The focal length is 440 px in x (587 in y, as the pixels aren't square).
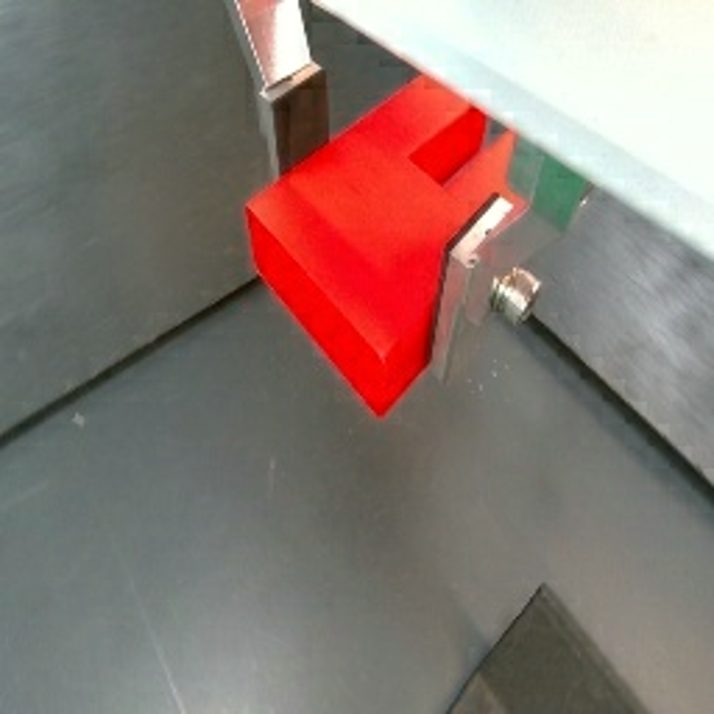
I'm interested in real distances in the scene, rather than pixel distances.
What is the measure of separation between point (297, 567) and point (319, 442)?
52 mm

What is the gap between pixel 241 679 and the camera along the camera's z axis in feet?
0.595

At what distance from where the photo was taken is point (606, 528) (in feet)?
0.732

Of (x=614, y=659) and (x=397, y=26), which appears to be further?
(x=614, y=659)

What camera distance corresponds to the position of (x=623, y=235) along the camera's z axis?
256 mm

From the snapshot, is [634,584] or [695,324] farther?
[695,324]

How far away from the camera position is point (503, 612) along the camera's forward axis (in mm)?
201

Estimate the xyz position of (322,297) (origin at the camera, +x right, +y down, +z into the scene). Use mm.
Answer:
(-8, -13, 128)

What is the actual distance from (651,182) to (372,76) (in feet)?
0.948

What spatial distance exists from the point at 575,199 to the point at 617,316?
19.8 centimetres

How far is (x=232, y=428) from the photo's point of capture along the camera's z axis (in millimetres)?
237

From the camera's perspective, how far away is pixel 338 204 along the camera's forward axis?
141 mm

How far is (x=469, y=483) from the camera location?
23.1cm

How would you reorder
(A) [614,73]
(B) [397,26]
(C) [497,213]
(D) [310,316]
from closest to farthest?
(A) [614,73] < (B) [397,26] < (C) [497,213] < (D) [310,316]

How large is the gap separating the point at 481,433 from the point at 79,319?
0.737 ft

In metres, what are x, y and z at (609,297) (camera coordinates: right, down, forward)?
(0.155, -0.027, 0.257)

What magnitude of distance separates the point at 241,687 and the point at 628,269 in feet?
0.864

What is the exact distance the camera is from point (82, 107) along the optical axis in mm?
226

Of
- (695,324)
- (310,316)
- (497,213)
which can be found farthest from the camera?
(695,324)

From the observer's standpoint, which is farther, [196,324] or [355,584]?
[196,324]

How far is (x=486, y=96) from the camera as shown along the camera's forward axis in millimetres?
74

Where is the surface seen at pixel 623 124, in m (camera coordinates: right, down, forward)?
(0.039, -0.025, 0.061)

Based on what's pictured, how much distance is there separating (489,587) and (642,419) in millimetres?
131
